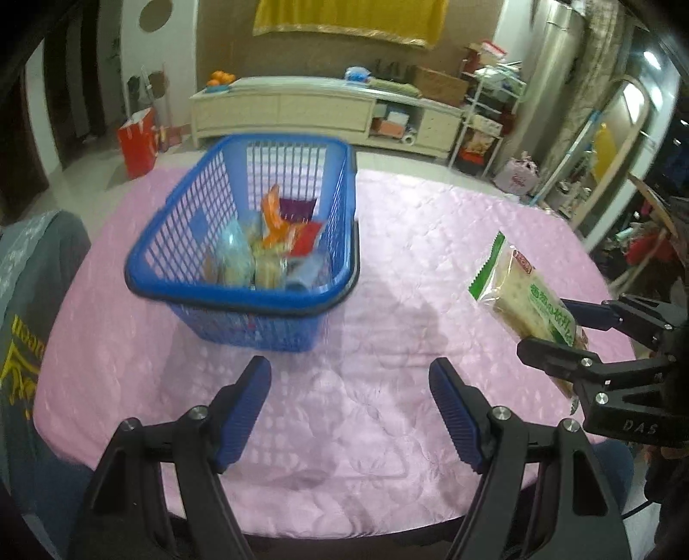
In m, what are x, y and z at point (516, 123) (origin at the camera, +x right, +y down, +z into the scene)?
(1.144, -1.127, 1.270)

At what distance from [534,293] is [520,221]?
0.493 meters

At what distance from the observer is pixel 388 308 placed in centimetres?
31.4

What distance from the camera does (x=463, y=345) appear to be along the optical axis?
0.298 m

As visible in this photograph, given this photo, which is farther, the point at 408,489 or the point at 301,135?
the point at 301,135

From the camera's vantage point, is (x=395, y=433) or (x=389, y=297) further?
(x=389, y=297)

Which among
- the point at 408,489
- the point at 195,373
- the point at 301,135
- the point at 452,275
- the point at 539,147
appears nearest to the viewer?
the point at 408,489

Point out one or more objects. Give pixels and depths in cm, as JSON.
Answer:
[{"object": "quilted pink cloth", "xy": [409, 267], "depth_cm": 36.0}, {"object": "blue plastic lattice basket", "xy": [241, 241], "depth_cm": 25.6}]

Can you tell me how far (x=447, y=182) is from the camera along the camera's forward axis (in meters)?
1.447

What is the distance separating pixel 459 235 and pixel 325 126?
52.01 inches

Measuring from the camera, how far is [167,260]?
19.1cm

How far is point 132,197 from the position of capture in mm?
379

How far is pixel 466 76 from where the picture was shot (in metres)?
1.219

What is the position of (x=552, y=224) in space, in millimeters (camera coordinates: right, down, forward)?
(561, -177, 552)

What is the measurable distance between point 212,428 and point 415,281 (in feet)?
1.029

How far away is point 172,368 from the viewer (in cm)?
22.5

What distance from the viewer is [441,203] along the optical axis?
474 millimetres

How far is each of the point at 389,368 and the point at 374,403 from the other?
4.3 centimetres
